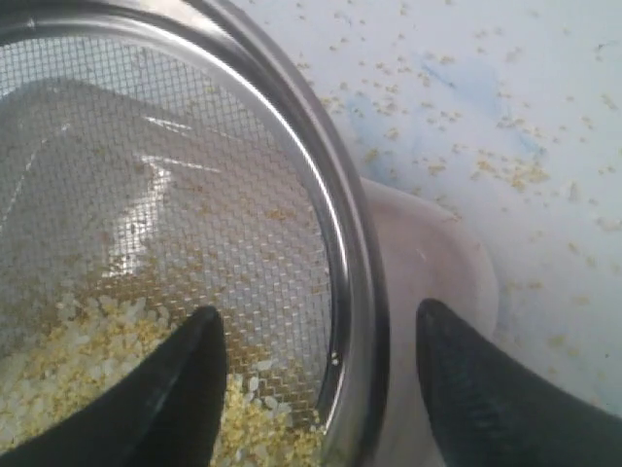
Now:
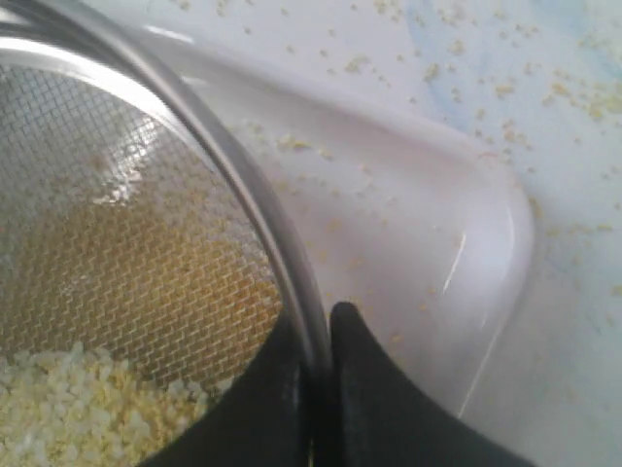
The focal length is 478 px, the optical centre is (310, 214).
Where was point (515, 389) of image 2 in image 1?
hidden
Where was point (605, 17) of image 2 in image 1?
[519, 100]
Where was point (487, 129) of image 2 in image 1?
[424, 203]
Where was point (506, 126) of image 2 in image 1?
[440, 200]
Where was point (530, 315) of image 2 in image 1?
hidden
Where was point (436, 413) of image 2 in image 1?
on the gripper
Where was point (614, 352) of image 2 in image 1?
hidden
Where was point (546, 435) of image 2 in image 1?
out of view
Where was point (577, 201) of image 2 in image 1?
[510, 263]
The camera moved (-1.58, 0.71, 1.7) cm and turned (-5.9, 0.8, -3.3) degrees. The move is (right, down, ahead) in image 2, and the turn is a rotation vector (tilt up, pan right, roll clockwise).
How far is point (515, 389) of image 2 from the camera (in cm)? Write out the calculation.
Same point in image 1: hidden, so can't triangulate
Depth by eye ~ 14.3 cm
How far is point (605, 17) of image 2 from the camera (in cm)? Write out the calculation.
Same point in image 1: (519, 100)
Lens distortion: small
Corrected for the turn = (519, 100) rotated by (5.9, -0.8, 3.3) degrees = (525, 60)
Parallax in x = 525 - 605 = -80 px
Pixels from centre = 525 - 310 = 215 px
Depth = (focal length * move right - pixels from centre * move ahead) / parallax = (478 * (-1.58) - 215 * 1.7) / (-80) = (-755.24 - 365.5) / (-80) = -1120.74 / (-80) = 14.0 cm
